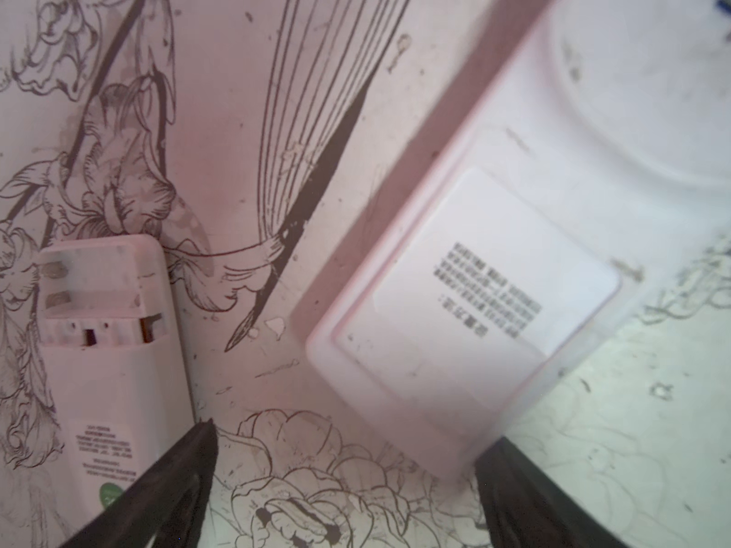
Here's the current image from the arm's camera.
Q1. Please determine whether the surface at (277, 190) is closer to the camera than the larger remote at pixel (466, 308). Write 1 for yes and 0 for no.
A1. 0

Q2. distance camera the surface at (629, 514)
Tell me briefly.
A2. Roughly 9.5 centimetres from the viewpoint.

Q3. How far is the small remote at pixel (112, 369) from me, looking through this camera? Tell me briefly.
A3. Somewhere near 10.2 centimetres.

